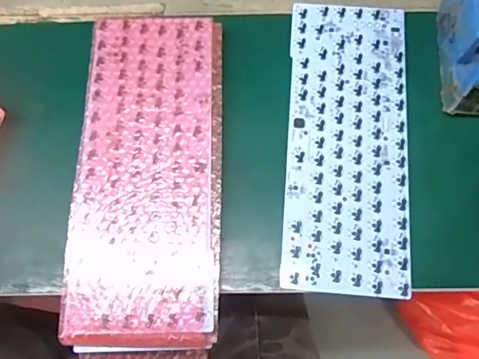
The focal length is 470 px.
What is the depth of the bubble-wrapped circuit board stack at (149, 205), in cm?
44.2
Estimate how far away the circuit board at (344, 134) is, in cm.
47.6
